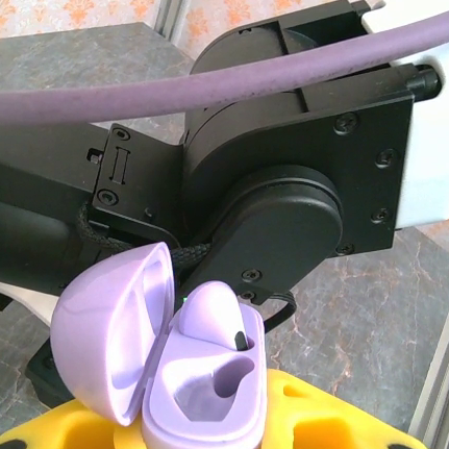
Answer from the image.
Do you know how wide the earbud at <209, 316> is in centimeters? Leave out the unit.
1.2
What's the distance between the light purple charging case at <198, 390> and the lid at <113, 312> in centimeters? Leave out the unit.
2.3
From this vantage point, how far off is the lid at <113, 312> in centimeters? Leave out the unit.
6.3
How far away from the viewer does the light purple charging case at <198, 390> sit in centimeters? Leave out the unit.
7.3
